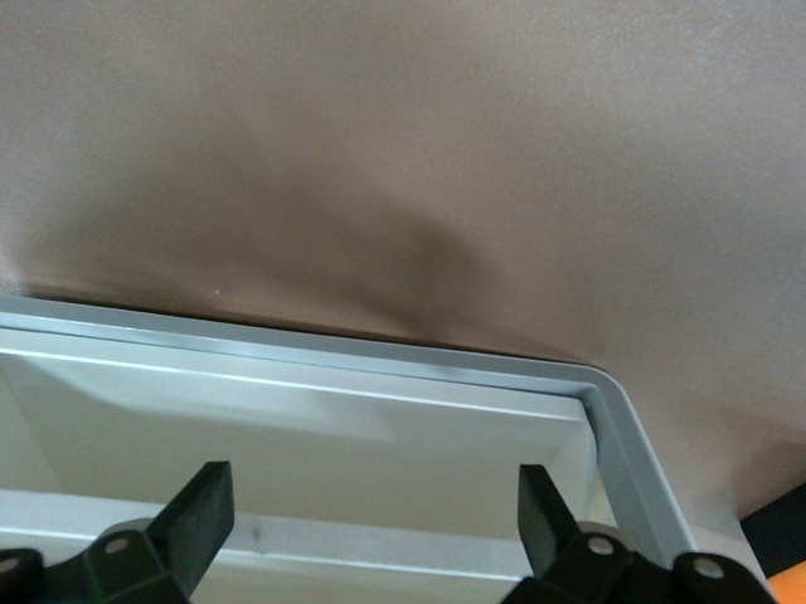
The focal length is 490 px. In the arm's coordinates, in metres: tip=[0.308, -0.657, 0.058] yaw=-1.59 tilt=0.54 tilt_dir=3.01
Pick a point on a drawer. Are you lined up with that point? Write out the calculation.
Drawer: pixel (304, 427)
Going straight down, the gripper lands at: (376, 491)
Error right in the picture ≈ -0.039 m
Error up in the picture ≈ -0.020 m (as if seen from straight overhead; perspective puts the point's pixel above the landing spot)
Picture right, in the arm's axes = (cos(yaw), sin(yaw)) = (cos(-1.59), sin(-1.59)) = (-0.019, -1.000)
Picture up, in the arm's axes = (-sin(yaw), cos(yaw)) = (1.000, -0.019)
Move = error right × picture right + error up × picture up = -0.039 × (-0.019, -1.000) + (-0.020) × (1.000, -0.019) = (-0.019, 0.039) m
New position = tip + move = (0.308, -0.657) + (-0.019, 0.039) = (0.289, -0.618) m
Distance to move = √((-0.019)² + 0.039²) = 0.043 m
Lined up (within 0.02 m)? 0.043 ≥ 0.02, so no
